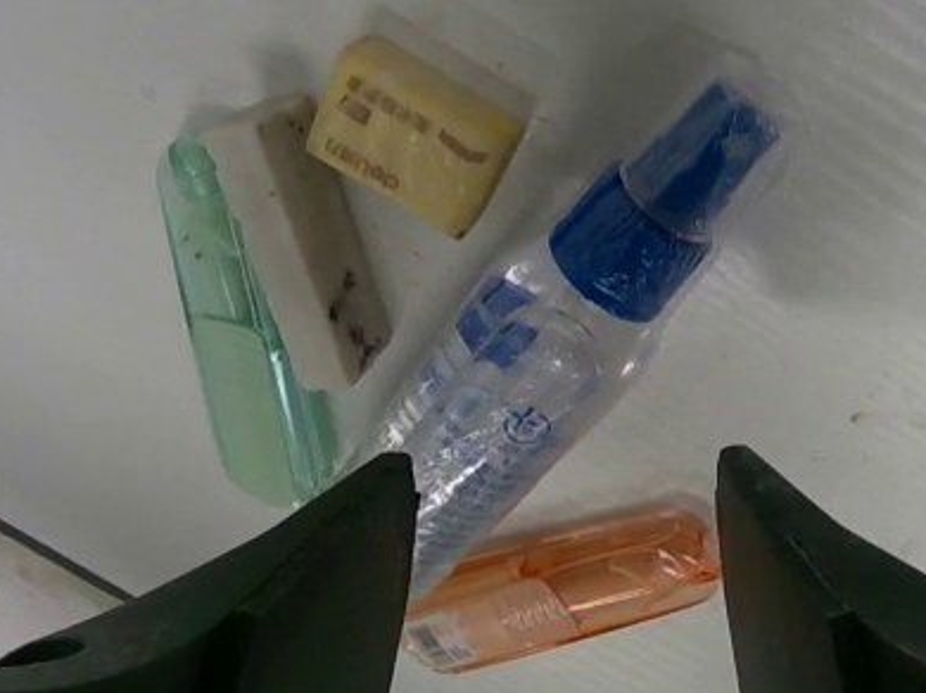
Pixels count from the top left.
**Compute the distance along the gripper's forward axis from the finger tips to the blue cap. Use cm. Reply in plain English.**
The remaining forward travel before the fingers are even with the blue cap is 2.7 centimeters.

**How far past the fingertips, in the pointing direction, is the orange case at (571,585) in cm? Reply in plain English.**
Along the gripper's pointing direction, the orange case at (571,585) lies ahead of the fingertips by 1.4 centimeters.

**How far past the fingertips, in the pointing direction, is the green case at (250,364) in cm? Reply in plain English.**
The forward offset of the green case at (250,364) from the gripper's fingertips along the approach axis is 4.2 centimeters.

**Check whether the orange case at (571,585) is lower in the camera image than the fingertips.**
Yes.

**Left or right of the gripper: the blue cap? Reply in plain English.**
Compared with the jaws, the blue cap is off to the right.

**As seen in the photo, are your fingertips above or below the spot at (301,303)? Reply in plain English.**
The fingertips appear below the spot at (301,303) in the photo.

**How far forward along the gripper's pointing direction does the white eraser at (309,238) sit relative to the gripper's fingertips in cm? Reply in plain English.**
Depth-wise, along the approach, the white eraser at (309,238) lies in front of the fingers by 4.6 centimeters.

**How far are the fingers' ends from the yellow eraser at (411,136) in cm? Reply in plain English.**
From the end effector fingertips to the yellow eraser at (411,136) it is 6.2 centimeters.

